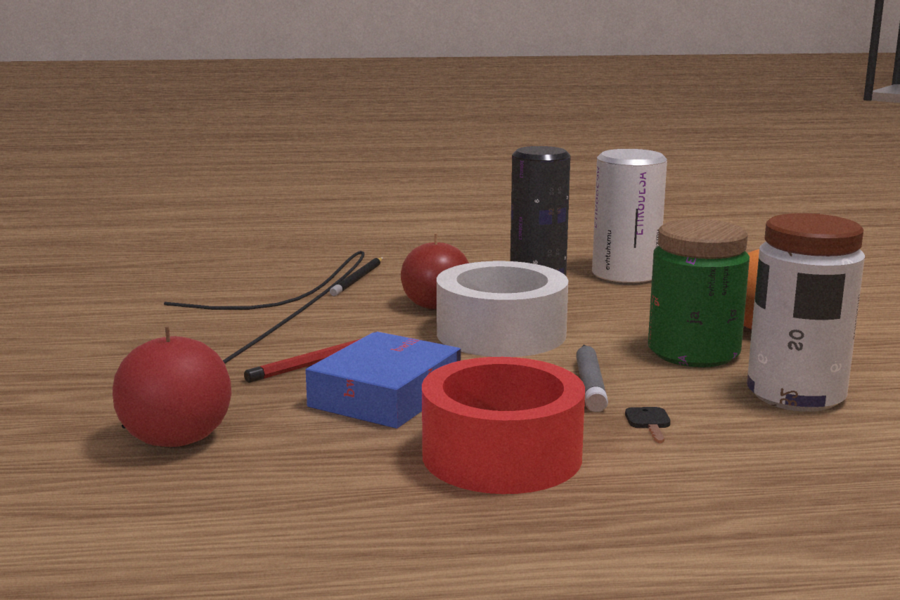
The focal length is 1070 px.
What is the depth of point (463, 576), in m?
0.56
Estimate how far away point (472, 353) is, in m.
0.86
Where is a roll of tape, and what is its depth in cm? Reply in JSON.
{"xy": [503, 312], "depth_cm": 84.0}
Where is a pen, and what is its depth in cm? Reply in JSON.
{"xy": [355, 277], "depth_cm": 103.5}
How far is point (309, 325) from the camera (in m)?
0.92
